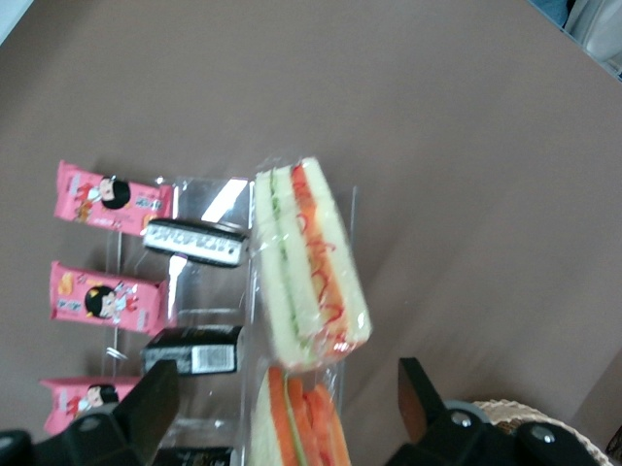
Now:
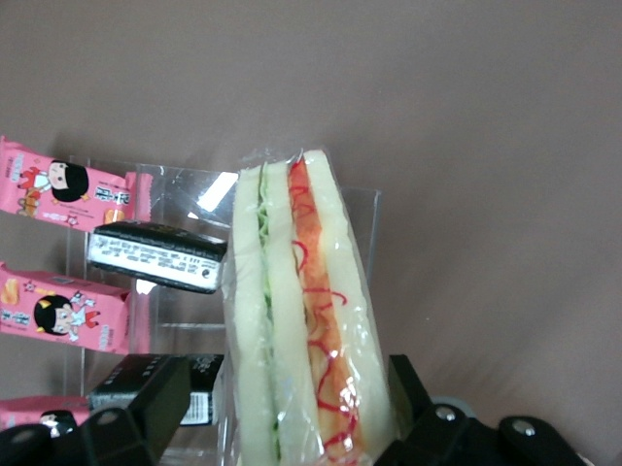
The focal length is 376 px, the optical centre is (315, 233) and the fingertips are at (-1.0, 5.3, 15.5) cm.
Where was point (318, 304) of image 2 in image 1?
[316, 250]
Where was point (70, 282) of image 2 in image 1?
[112, 276]
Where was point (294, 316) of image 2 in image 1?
[301, 259]
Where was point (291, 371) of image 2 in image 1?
[301, 288]
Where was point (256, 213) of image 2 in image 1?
[270, 199]
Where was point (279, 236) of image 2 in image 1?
[288, 213]
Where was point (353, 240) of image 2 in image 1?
[338, 212]
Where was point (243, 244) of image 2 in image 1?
[263, 218]
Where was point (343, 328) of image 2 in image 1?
[334, 264]
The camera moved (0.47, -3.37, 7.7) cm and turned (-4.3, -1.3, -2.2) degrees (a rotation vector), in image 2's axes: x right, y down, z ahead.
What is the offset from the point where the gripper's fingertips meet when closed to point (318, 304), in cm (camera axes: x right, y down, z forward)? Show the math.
Same point in image 1: (316, 250)
Lens distortion: small
With the camera's turn undone = (316, 250) rotated by (4.3, 1.3, 2.2) degrees = (324, 222)
Shift in y = 222 - 304 = -82 px
Pixels from centre = 222 - 233 = -11 px
Depth = (focal length * move down - pixels from centre * move ahead) / shift = (376 * (-3.37) - (-11) * 7.7) / (-82) = (-1267.12 - (-84.7)) / (-82) = -1182.42 / (-82) = 14.4 cm
Right of the camera = (x - centre x) * depth / focal length = (318 - 315) * 14.4 / 376 = 0.1 cm
Down from the camera = (y - centre y) * depth / focal length = (304 - 233) * 14.4 / 376 = 2.7 cm
From the fingertips = (right, down, depth) - fingertips = (0.1, 2.7, 14.4) - (-1.0, 5.3, 15.5) = (1.1, -2.6, -1.1) cm
Between the fingers? no
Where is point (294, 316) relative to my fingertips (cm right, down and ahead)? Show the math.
Same point in image 1: (301, 259)
Lens distortion: small
With the camera's turn undone = (301, 259) rotated by (4.3, 1.3, 2.2) degrees = (309, 230)
Shift in y = 230 - 316 = -86 px
Pixels from centre = 230 - 233 = -3 px
Depth = (focal length * move down - pixels from centre * move ahead) / shift = (376 * (-3.37) - (-3) * 7.7) / (-86) = (-1267.12 - (-23.1)) / (-86) = -1244.02 / (-86) = 14.5 cm
Right of the camera = (x - centre x) * depth / focal length = (294 - 315) * 14.5 / 376 = -0.8 cm
Down from the camera = (y - centre y) * depth / focal length = (316 - 233) * 14.5 / 376 = 3.2 cm
From the fingertips = (right, down, depth) - fingertips = (-0.8, 3.2, 14.5) - (-1.0, 5.3, 15.5) = (0.2, -2.1, -1.0) cm
Between the fingers? no
